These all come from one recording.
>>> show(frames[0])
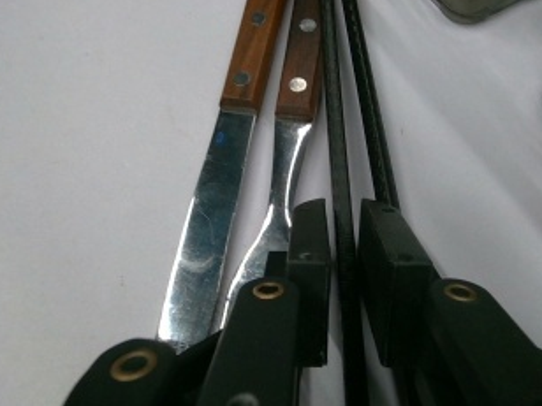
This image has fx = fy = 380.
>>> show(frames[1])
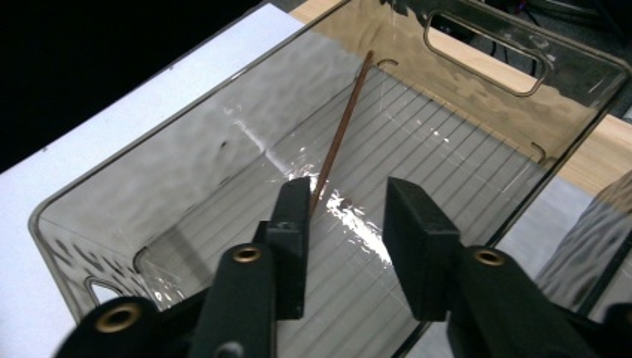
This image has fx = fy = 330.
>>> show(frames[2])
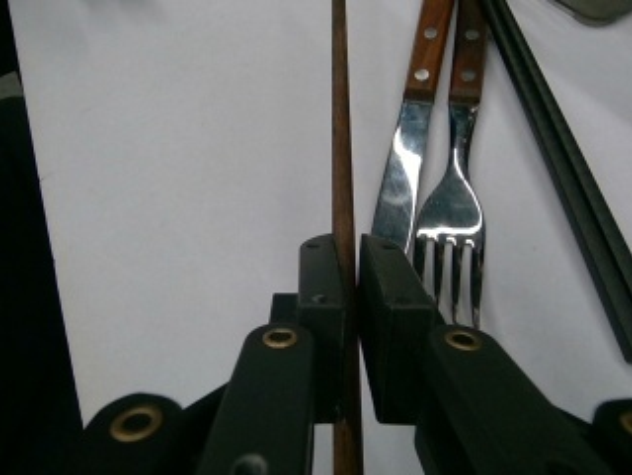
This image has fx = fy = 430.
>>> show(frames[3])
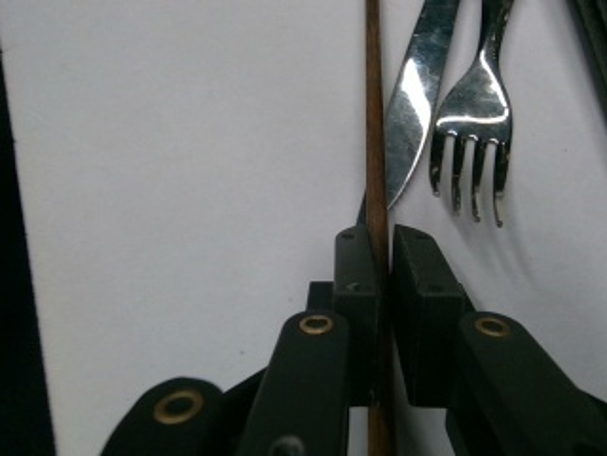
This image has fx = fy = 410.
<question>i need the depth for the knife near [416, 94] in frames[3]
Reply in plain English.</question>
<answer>Around 13.5 cm.</answer>
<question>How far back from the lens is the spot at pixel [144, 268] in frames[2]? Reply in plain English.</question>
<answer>About 16.9 cm from the camera.</answer>
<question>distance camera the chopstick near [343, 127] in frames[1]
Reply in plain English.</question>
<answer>It's roughly 24.8 cm from the lens.</answer>
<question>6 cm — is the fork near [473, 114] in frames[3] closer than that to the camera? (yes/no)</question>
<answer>No.</answer>
